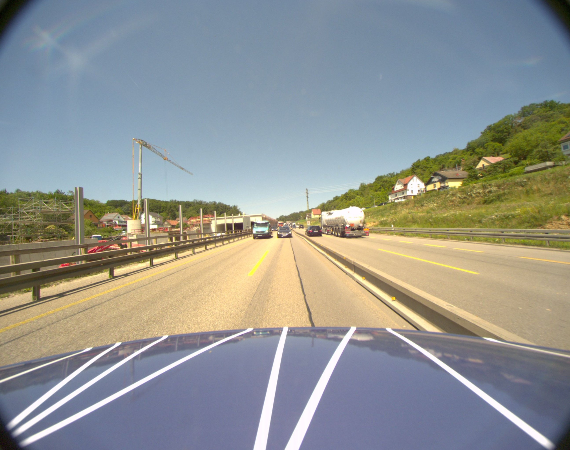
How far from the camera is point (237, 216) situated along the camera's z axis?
75426mm

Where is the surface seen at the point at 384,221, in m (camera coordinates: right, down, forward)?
(17.26, -1.06, 35.31)

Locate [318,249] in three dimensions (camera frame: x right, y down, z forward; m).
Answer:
(1.89, 1.29, 11.62)

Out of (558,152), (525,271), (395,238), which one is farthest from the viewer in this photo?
(558,152)

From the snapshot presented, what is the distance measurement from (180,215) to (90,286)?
50.0ft

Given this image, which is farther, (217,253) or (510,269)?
(217,253)

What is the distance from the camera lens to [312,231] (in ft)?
78.8

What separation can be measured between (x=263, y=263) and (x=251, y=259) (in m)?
1.36

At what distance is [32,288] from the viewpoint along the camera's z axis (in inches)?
173

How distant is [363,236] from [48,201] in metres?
52.0

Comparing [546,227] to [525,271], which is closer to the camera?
[525,271]

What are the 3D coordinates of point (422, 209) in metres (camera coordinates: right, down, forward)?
(30.29, -4.00, 44.29)

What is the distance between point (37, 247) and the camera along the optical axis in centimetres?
2519

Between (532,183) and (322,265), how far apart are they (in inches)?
1630

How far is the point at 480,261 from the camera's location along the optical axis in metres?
7.92

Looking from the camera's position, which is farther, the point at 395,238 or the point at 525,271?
the point at 395,238

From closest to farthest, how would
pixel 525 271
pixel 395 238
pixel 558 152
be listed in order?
pixel 525 271, pixel 395 238, pixel 558 152

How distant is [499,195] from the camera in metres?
31.6

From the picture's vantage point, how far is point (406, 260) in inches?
331

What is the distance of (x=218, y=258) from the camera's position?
1094cm

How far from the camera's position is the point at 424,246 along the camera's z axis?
1299 cm

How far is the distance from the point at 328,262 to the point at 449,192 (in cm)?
4756

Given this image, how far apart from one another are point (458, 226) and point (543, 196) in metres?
18.6
